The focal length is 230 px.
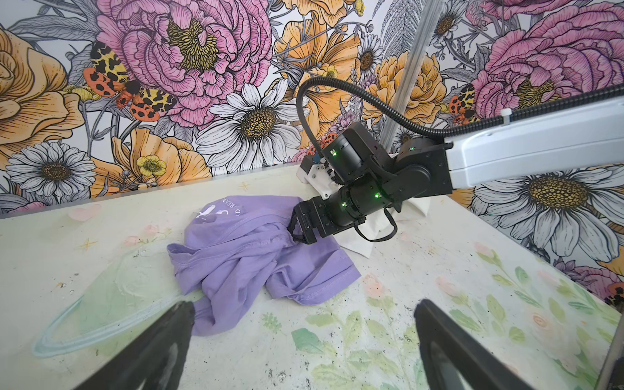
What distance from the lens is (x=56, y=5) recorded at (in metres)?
0.346

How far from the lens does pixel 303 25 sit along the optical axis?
564mm

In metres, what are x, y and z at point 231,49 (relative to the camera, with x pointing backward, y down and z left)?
(-0.510, -0.313, 0.185)

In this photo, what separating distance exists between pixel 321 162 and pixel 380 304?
0.266 m

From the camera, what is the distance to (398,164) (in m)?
0.302

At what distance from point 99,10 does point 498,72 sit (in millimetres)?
923

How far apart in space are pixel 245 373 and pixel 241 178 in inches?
17.33

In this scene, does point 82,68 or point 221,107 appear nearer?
point 82,68

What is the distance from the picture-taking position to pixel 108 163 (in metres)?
0.505

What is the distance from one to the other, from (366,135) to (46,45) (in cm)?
54.9

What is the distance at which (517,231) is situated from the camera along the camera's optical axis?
69.1 cm

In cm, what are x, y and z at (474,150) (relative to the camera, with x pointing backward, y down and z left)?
(-25.8, -4.7, -18.0)

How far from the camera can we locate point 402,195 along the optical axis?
11.86 inches

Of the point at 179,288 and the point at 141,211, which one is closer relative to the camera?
the point at 179,288

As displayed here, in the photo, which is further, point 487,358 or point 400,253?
point 400,253

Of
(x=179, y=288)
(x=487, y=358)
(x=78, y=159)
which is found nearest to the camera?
(x=487, y=358)

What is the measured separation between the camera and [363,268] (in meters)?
0.479

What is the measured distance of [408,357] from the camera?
1.211 ft

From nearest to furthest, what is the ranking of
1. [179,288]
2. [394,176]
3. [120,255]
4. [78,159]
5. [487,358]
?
1. [487,358]
2. [394,176]
3. [179,288]
4. [120,255]
5. [78,159]

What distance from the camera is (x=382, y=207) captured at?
34.1cm

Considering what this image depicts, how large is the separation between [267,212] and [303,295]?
0.156 m

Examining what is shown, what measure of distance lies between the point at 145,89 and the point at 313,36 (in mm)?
419

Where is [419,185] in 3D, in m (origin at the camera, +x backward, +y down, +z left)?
(-0.286, -0.012, -0.131)
